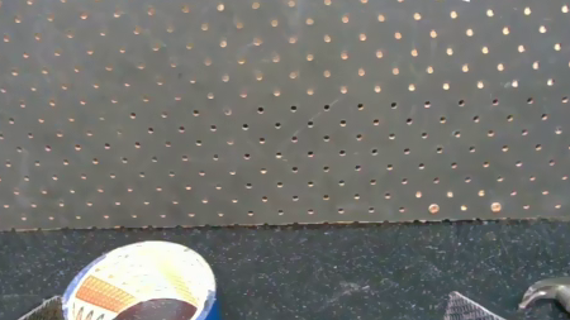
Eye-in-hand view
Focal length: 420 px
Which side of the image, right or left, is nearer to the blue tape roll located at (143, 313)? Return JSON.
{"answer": "left"}
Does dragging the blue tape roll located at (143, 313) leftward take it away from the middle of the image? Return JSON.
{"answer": "yes"}
